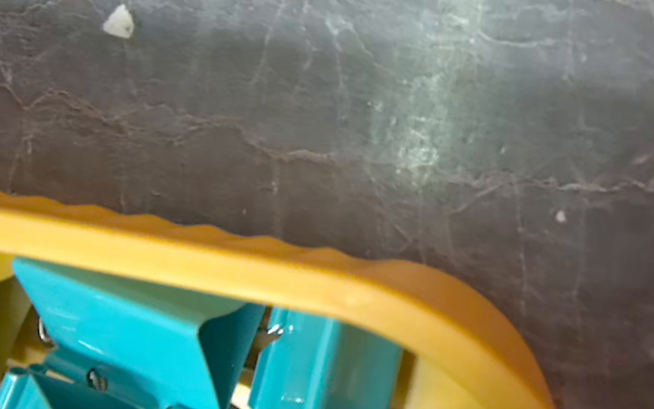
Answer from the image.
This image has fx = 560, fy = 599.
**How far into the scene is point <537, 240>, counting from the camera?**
That's 133 millimeters.

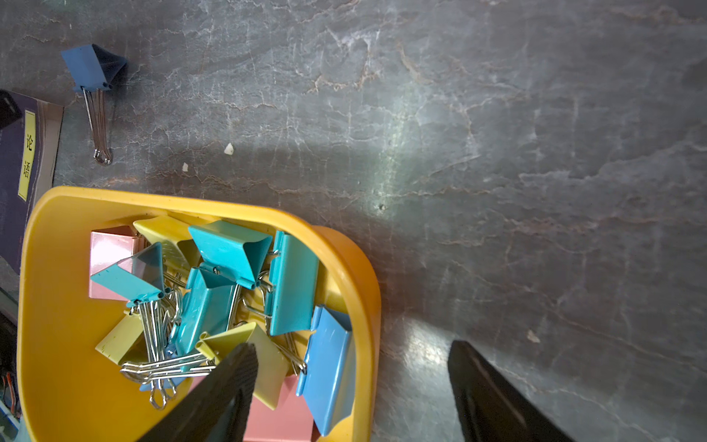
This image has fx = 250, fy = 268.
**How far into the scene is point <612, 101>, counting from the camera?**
That's 111 millimeters.

